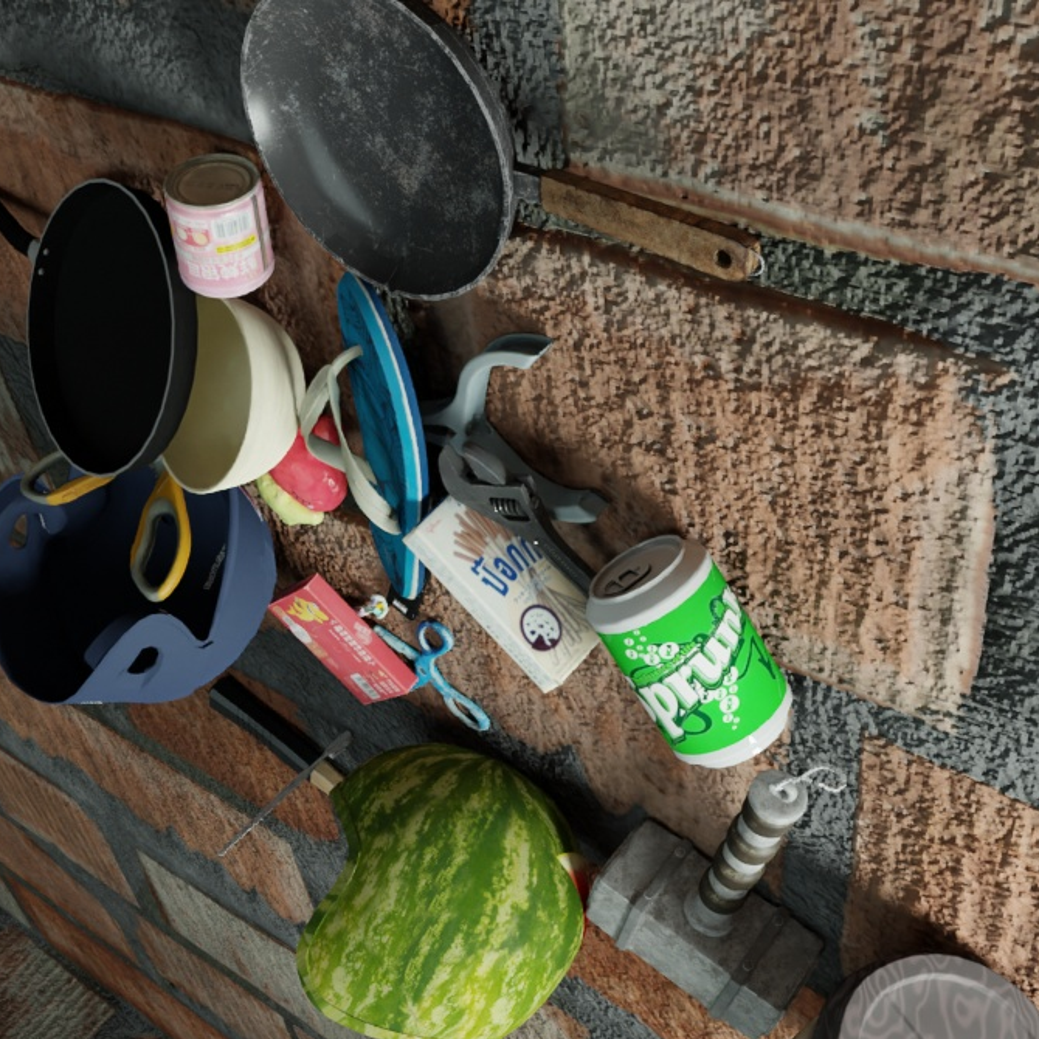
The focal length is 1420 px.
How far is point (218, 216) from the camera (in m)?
0.947
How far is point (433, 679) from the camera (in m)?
1.236
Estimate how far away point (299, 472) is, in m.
1.105
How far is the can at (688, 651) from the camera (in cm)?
92.2
